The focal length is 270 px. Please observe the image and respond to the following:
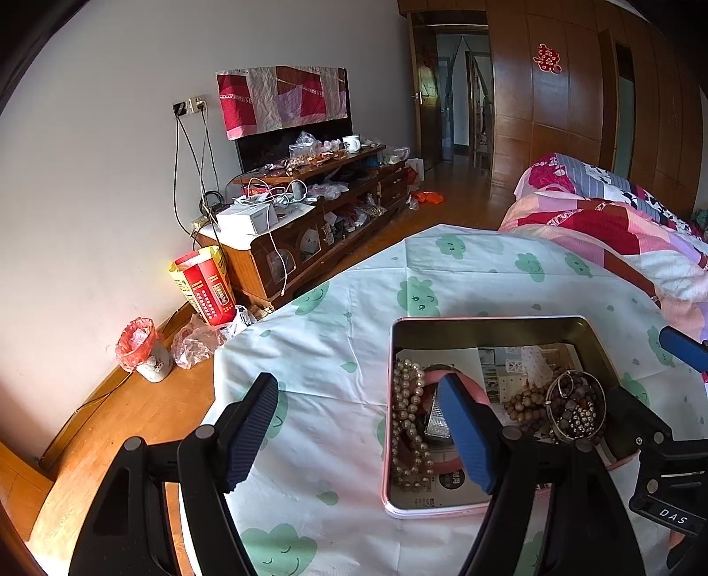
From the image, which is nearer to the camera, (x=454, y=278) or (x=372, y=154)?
(x=454, y=278)

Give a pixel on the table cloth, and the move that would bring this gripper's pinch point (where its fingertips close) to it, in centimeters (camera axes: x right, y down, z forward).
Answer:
(336, 355), offset (-1.8, 1.1, 11.4)

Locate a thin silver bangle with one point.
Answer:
(575, 414)

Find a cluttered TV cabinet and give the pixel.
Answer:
(312,216)

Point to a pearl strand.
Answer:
[407,421]

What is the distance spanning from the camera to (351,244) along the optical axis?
4.884ft

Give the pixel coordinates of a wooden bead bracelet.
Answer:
(525, 406)

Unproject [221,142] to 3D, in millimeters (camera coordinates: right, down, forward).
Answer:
(-664, -794, 1036)

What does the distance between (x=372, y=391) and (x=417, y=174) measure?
2.71 m

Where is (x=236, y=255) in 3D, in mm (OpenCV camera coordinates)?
(-501, -205, 1049)

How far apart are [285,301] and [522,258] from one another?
3.324 feet

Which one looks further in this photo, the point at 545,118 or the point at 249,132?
the point at 545,118

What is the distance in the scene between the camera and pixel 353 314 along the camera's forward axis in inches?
11.10

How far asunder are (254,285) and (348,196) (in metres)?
0.68

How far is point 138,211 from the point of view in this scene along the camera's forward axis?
842 mm

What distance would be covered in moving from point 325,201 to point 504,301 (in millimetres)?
1111

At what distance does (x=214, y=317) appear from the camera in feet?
3.64

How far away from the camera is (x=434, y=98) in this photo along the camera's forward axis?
261.0 centimetres

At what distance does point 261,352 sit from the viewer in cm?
24.9

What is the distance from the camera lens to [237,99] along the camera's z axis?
2.795 feet

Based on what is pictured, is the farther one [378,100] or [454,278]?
[378,100]

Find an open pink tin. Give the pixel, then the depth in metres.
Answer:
(487, 319), 0.210 metres

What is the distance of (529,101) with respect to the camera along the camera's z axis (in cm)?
167.3
